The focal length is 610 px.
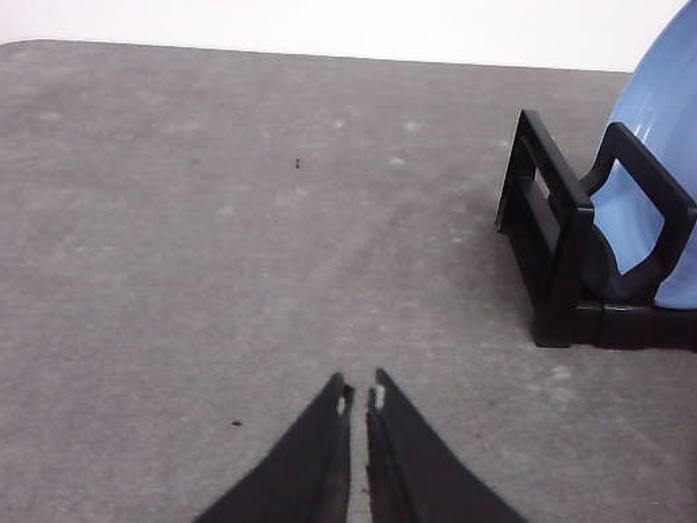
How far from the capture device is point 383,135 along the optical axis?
20.51 inches

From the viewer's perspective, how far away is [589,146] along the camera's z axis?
0.523m

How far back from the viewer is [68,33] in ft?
2.281

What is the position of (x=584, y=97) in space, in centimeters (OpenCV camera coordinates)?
(24.3, -16.9, 62.4)

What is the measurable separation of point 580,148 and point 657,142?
0.136 m

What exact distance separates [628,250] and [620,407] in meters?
0.102

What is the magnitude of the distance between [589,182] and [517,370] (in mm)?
145

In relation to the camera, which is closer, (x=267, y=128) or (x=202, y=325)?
(x=202, y=325)

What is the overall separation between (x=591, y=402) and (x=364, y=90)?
0.419m

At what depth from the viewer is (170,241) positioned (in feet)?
1.212

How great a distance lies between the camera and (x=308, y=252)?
36.6cm

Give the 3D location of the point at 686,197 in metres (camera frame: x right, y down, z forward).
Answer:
(0.155, -0.029, 0.278)

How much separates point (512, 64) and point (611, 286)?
1.531ft

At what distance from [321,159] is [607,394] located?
0.277 meters

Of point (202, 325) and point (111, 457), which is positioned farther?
point (202, 325)

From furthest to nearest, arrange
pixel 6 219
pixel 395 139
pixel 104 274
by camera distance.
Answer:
pixel 395 139
pixel 6 219
pixel 104 274

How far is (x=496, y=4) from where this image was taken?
664 millimetres

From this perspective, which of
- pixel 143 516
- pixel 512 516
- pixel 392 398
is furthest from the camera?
pixel 143 516

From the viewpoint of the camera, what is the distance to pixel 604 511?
23.3 centimetres

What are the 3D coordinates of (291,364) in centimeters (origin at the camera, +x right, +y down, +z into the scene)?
(-2.6, 4.8, 28.8)

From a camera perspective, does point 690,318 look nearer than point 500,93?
Yes

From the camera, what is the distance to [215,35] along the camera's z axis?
0.692 meters

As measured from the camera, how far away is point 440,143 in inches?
20.20
